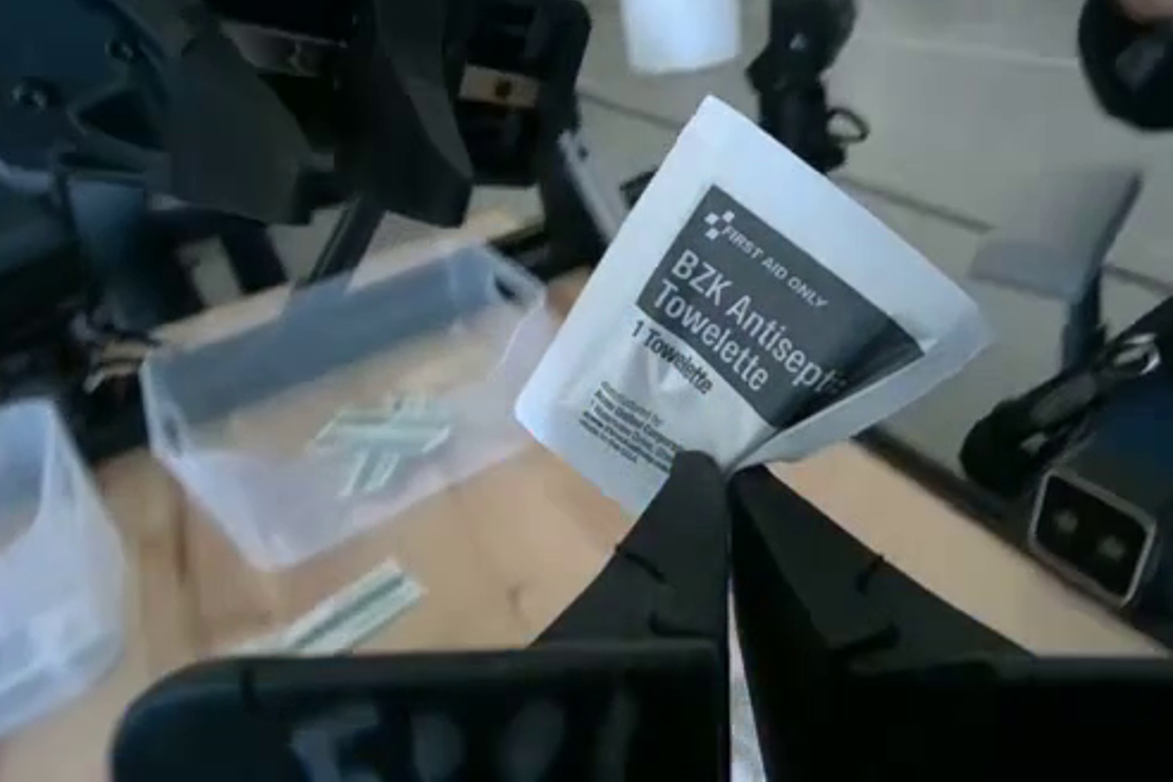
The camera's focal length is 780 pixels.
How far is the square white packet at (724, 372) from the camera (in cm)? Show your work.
True size ≈ 5.3 cm
Endpoints: (620, 502), (859, 205)
Size in the image = √((859 − 620)² + (502 − 205)²) = 381 px
Depth = focal length × true size ÷ size in the image = 780 × 5.3 ÷ 381 = 10.9 cm
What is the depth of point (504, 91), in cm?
23.4
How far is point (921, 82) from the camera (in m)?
3.49
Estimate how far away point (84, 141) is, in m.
0.15
